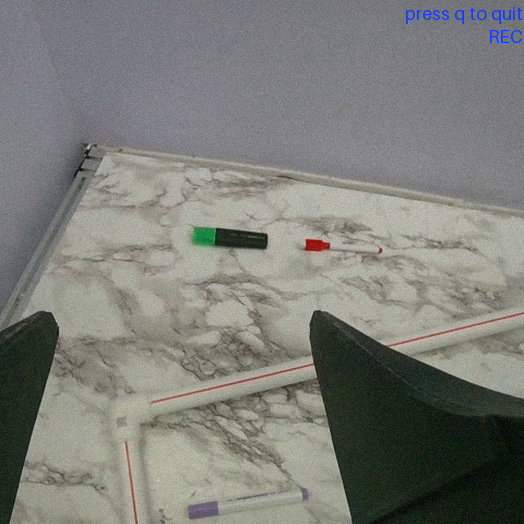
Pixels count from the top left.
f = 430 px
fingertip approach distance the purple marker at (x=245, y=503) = 1.1 centimeters.
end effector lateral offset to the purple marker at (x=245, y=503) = Right by 5.0 centimeters.
